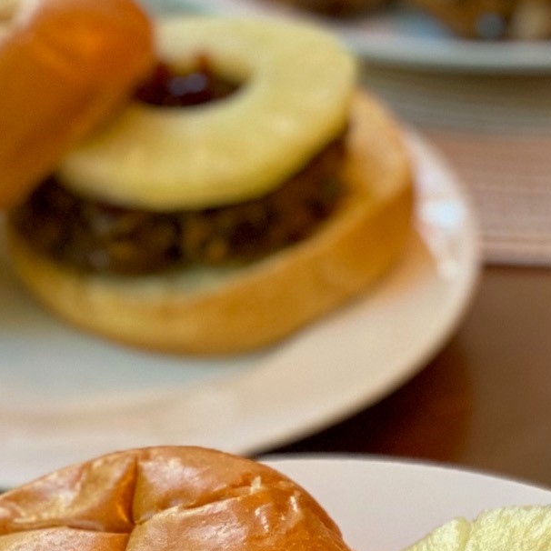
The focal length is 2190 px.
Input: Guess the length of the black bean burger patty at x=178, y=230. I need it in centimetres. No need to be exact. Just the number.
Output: 9
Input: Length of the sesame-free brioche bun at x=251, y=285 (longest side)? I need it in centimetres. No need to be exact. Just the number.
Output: 10
